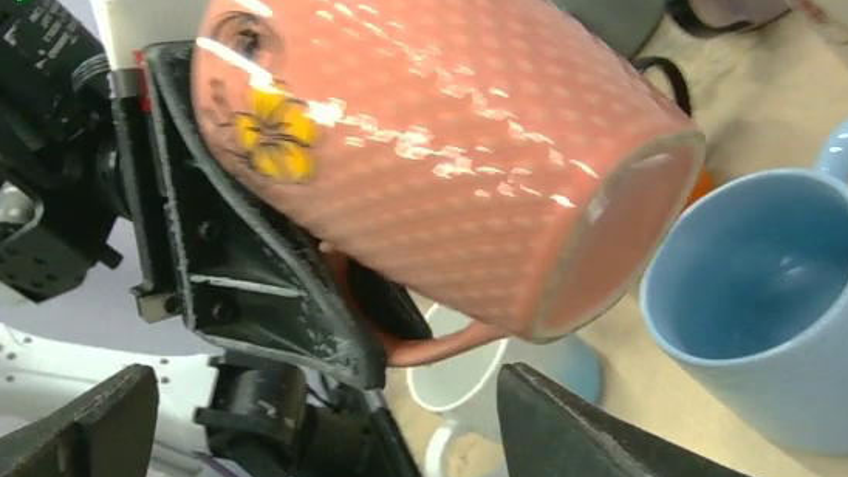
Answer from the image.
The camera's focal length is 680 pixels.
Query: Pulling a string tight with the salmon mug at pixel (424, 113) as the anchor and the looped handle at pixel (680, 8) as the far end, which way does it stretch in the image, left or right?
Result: right
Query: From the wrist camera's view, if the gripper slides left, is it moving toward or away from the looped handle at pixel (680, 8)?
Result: away from
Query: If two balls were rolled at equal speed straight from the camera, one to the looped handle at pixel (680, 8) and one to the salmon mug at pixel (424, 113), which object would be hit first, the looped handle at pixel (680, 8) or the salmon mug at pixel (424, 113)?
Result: the salmon mug
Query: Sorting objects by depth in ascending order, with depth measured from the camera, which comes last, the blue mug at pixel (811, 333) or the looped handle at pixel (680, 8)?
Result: the looped handle
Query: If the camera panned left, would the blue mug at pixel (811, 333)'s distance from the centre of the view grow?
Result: yes
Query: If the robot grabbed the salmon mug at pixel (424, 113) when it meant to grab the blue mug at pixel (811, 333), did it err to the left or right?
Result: left
